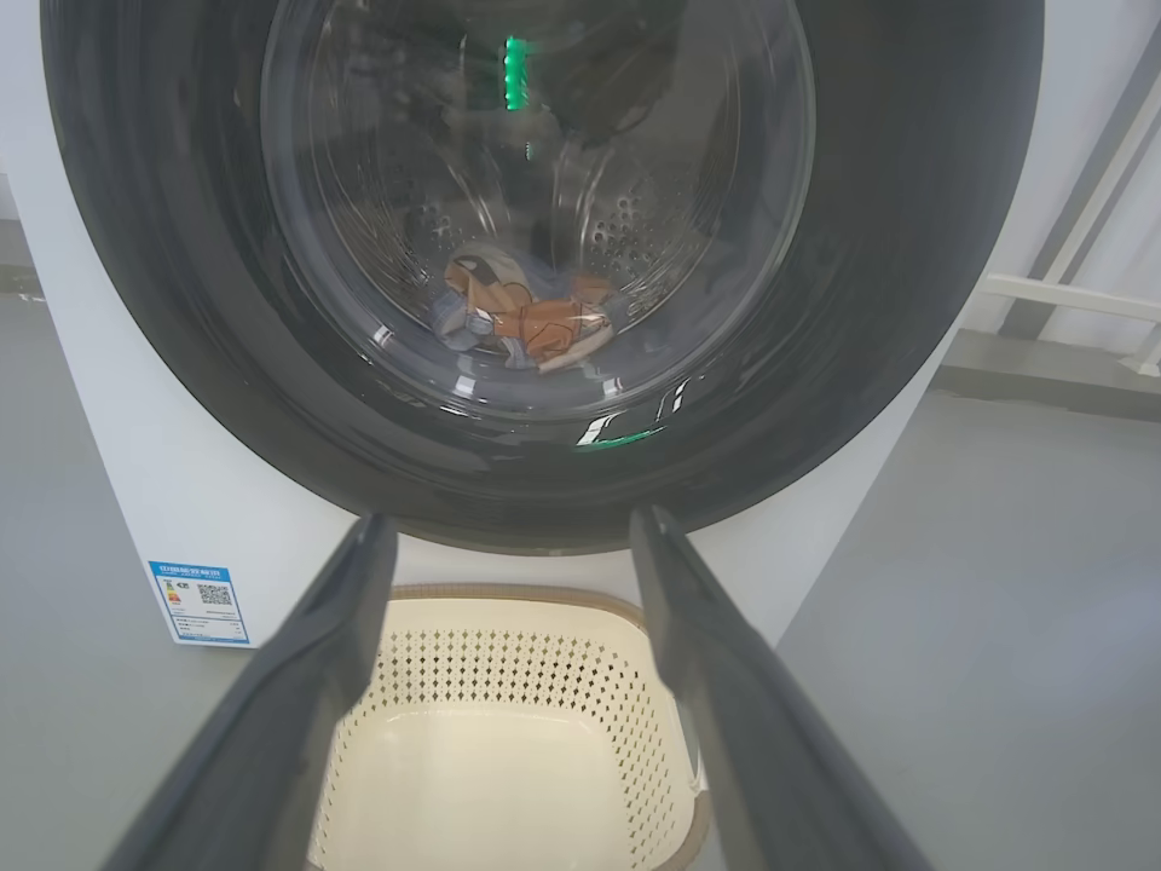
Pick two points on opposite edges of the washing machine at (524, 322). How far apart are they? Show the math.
Real size ≈ 53.1 cm
Opposite edges: (55, 322), (954, 322)
Apparent size = 954 - 55 = 899 px
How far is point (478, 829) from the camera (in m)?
0.43
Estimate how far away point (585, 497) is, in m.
0.39
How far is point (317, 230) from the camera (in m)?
0.36
